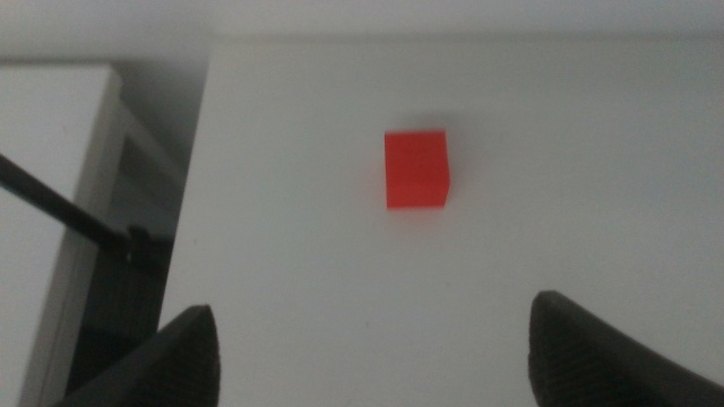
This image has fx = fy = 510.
* **the red cube at [415, 147] horizontal side vs hand:** Right.
* **gripper advance to level with the red cube at [415, 147]:** 12.1 inches.
